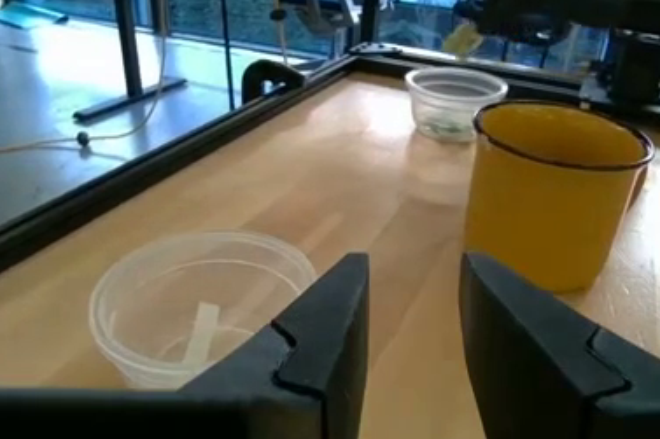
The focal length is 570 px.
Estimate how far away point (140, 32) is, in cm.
377.8
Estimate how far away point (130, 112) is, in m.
2.89
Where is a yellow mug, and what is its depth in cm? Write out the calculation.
Location: (547, 233)
Edge pixels: (476, 158), (618, 222)
Size in pixels = √((618 - 476)² + (222 - 158)²) = 156 px
True size ≈ 9.5 cm
Distance from the camera = focal length × true size / size in pixels = 570 × 9.5 / 156 = 34.7 cm
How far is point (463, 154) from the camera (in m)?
0.56
